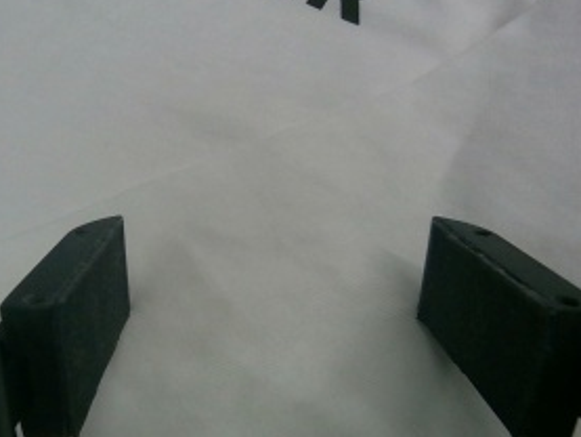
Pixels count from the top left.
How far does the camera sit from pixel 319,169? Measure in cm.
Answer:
16.7
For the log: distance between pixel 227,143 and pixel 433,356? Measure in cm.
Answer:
10.2
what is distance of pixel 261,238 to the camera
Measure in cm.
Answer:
15.0
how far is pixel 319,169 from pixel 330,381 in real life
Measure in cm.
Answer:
7.4
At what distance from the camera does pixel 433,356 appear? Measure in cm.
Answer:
11.4
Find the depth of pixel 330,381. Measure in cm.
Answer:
12.7
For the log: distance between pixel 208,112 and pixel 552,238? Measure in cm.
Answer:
12.9
